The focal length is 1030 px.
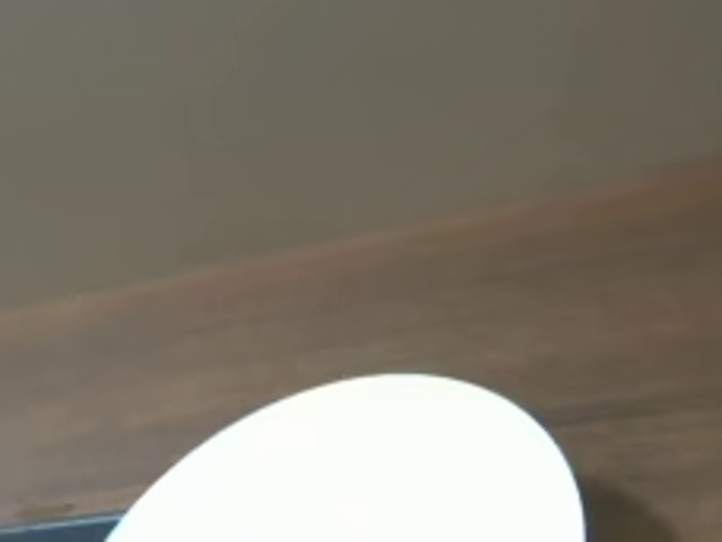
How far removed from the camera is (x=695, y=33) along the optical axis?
21.69 inches

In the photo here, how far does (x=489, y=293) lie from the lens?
53.7 cm

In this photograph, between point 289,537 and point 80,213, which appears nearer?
point 289,537

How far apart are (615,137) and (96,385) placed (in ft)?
1.07

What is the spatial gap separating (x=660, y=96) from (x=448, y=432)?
0.28 metres

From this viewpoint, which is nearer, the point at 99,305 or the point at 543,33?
the point at 543,33

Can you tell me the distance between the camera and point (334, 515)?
1.265 ft

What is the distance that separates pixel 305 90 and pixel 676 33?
21.0cm

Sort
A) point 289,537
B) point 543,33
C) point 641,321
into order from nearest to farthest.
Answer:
point 289,537 < point 641,321 < point 543,33

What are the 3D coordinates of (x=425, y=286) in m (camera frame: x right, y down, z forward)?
(0.036, 0.008, 0.566)

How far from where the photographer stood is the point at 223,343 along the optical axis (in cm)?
58.3

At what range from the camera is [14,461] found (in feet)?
1.77

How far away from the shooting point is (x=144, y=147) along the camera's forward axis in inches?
25.17

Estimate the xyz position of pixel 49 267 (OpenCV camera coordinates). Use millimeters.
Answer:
(-211, -2, 696)

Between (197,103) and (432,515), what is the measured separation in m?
0.34

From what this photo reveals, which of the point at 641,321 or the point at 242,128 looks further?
the point at 242,128

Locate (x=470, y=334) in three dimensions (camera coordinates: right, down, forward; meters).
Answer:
(0.054, 0.031, 0.507)

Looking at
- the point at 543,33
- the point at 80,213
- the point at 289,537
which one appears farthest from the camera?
the point at 80,213

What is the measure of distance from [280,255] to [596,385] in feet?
0.91

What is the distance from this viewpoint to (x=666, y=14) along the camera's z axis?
549 mm

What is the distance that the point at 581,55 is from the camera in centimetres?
56.7

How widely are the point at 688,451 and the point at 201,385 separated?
0.863 ft

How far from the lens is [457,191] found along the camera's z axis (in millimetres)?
619
